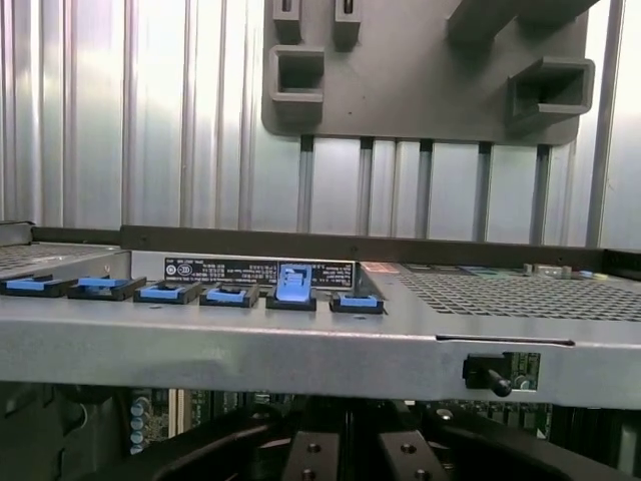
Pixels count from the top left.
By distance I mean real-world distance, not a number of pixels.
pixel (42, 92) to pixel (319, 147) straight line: 18.6 cm
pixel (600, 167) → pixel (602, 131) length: 2.4 cm
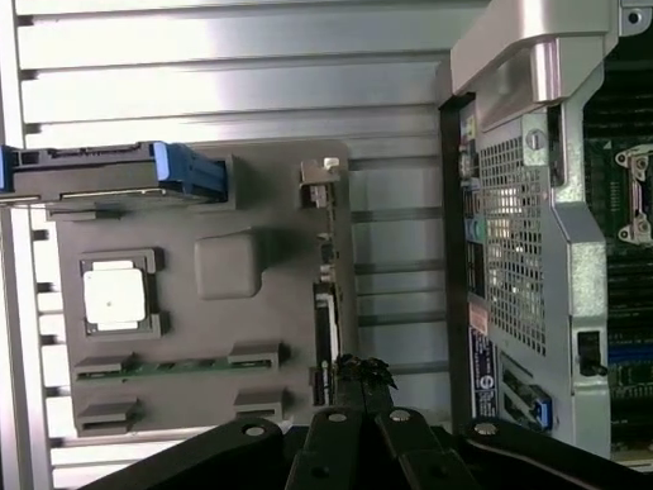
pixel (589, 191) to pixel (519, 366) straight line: 15.6 cm
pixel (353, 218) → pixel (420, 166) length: 6.5 cm
